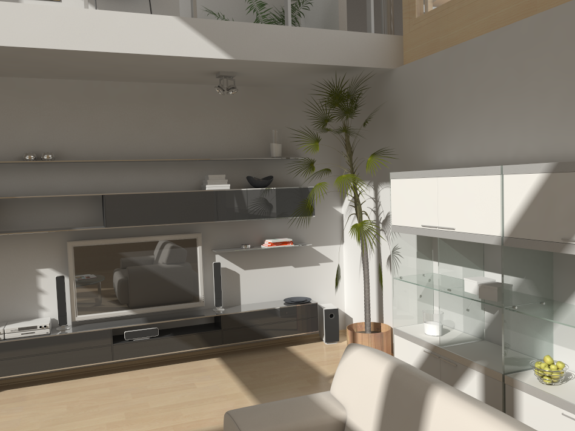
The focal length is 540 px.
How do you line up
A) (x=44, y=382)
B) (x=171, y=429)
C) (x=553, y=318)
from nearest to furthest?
(x=553, y=318) < (x=171, y=429) < (x=44, y=382)

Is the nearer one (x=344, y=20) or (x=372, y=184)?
(x=372, y=184)

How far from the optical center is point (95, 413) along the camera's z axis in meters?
4.09

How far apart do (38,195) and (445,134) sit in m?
3.55

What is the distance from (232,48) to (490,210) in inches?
93.0

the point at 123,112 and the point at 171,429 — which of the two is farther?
the point at 123,112

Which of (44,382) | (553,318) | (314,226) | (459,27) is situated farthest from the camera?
(314,226)

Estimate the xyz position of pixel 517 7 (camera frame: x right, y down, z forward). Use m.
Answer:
(1.55, -1.40, 3.62)

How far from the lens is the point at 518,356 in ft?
10.7

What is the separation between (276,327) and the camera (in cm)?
540

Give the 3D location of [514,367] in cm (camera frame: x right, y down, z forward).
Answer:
(138, 92, 324)

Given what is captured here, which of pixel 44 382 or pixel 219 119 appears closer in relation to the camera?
pixel 44 382

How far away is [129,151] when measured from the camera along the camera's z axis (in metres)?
5.09

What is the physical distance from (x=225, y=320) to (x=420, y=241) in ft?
6.68

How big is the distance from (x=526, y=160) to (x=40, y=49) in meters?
3.43

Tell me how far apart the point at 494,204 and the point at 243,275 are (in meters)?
2.97

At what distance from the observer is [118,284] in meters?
5.02

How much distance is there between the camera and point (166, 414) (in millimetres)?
4021

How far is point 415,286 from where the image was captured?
4412 millimetres

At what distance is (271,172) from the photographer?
18.5 feet

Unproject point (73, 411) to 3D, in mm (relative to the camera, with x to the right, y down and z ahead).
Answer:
(-1645, 1508, 4140)

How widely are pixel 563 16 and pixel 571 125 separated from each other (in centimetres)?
64

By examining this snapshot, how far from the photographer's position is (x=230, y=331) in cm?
522
